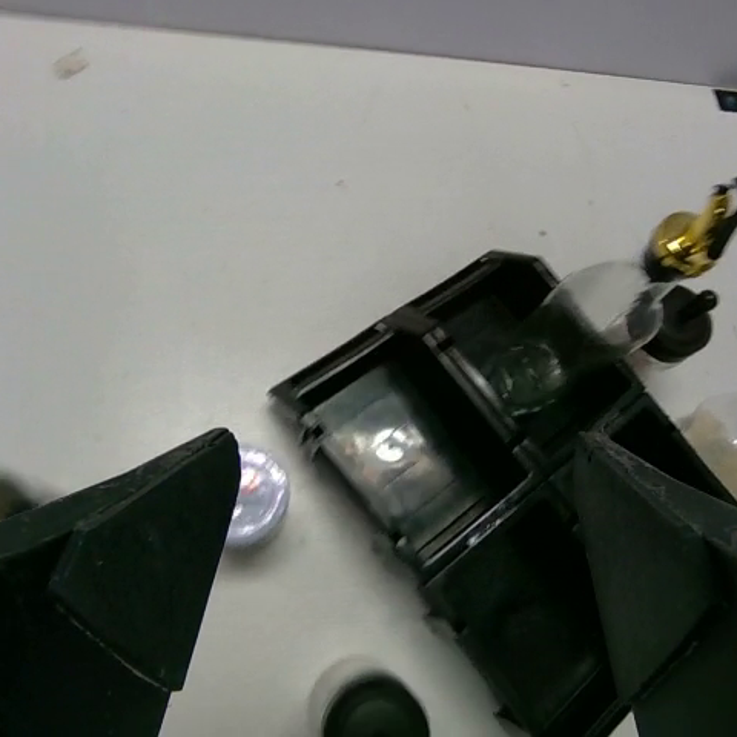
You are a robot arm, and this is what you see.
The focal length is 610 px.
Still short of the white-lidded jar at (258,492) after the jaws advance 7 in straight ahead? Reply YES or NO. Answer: NO.
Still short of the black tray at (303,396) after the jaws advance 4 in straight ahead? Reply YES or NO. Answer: YES.
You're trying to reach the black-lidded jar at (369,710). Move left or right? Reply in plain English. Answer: Pretty sure it's left.
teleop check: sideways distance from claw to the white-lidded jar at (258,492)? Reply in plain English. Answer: Probably 3.9 in to the left.
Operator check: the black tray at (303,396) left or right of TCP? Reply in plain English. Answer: Easy: left.
